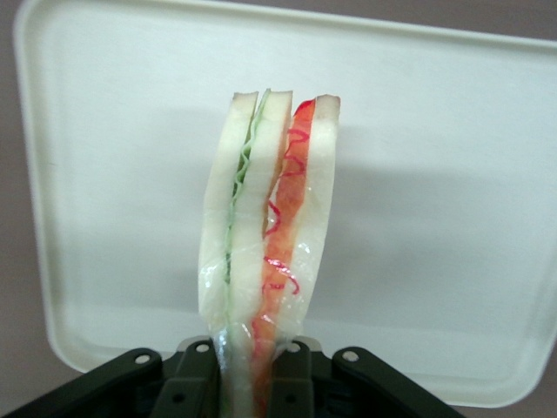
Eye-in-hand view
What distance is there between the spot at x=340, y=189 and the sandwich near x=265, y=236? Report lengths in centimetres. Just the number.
12
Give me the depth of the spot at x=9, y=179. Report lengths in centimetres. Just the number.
23
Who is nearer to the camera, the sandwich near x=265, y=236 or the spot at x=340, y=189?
sandwich near x=265, y=236
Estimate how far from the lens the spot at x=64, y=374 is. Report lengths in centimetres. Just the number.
28
